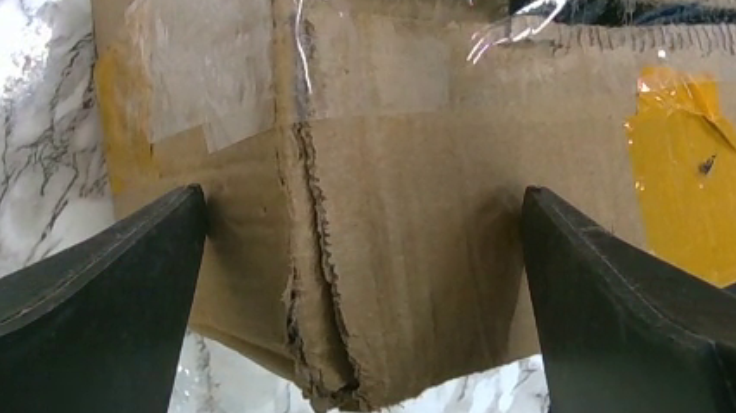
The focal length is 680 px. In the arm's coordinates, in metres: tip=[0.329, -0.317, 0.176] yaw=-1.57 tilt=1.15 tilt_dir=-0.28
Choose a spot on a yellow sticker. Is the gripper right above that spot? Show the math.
Yellow sticker: pixel (695, 187)
Where the gripper would land: (359, 202)
Gap right in the picture: about 0.096 m
Gap up in the picture: about 0.007 m
Picture right, in the arm's axes = (cos(yaw), sin(yaw)) = (cos(-1.57), sin(-1.57)) = (0.001, -1.000)
Picture up, in the arm's axes = (-sin(yaw), cos(yaw)) = (1.000, 0.001)
Move = gap right * picture right + gap up * picture up = 0.096 * (0.001, -1.000) + 0.007 * (1.000, 0.001) = (0.007, -0.096) m
Goal = tip + move = (0.329, -0.317) + (0.007, -0.096) = (0.336, -0.413) m
Distance to move = sqrt(0.007^2 + (-0.096)^2) = 0.096 m
Lined up (within 0.02 m)? 0.096 >= 0.02, so no
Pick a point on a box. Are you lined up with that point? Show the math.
Box: pixel (488, 75)
Where the gripper would land: (359, 202)
Gap right in the picture: about 0.022 m
Gap up in the picture: about 0.028 m
Picture right, in the arm's axes = (cos(yaw), sin(yaw)) = (cos(-1.57), sin(-1.57)) = (0.001, -1.000)
Picture up, in the arm's axes = (-sin(yaw), cos(yaw)) = (1.000, 0.001)
Move = gap right * picture right + gap up * picture up = 0.022 * (0.001, -1.000) + 0.028 * (1.000, 0.001) = (0.028, -0.022) m
Goal = tip + move = (0.329, -0.317) + (0.028, -0.022) = (0.357, -0.339) m
Distance to move = sqrt(0.028^2 + (-0.022)^2) = 0.036 m
Lined up (within 0.02 m)? 0.036 >= 0.02, so no
